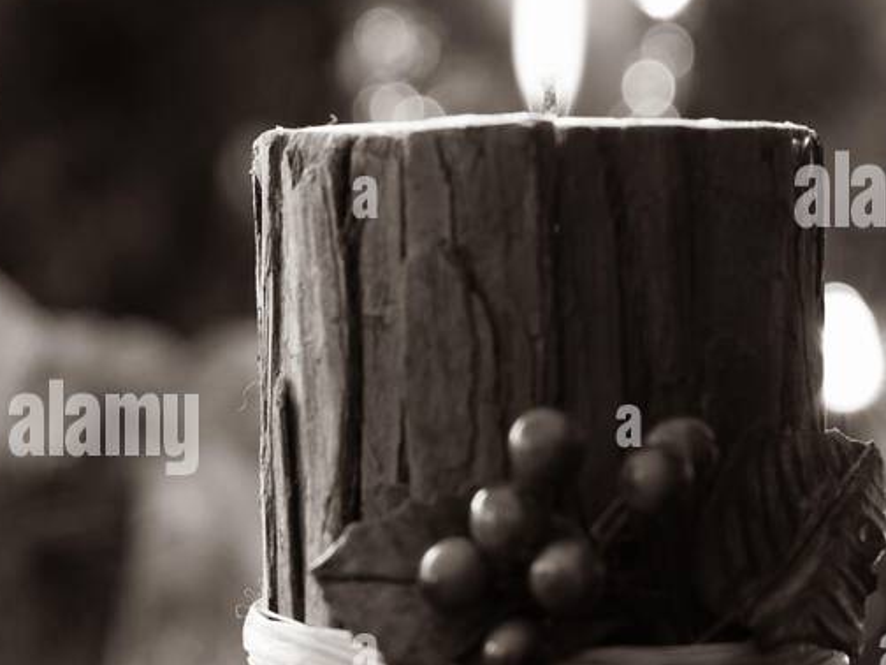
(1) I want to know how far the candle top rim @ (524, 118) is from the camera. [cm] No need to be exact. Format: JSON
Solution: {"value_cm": 41}
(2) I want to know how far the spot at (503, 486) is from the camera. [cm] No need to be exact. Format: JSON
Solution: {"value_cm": 40}
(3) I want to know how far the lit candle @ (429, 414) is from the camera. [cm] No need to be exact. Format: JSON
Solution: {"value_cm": 41}
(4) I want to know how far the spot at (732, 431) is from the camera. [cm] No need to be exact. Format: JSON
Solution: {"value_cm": 41}
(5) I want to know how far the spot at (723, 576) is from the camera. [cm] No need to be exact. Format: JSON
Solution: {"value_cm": 40}
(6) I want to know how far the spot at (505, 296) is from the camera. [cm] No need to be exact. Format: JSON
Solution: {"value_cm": 40}
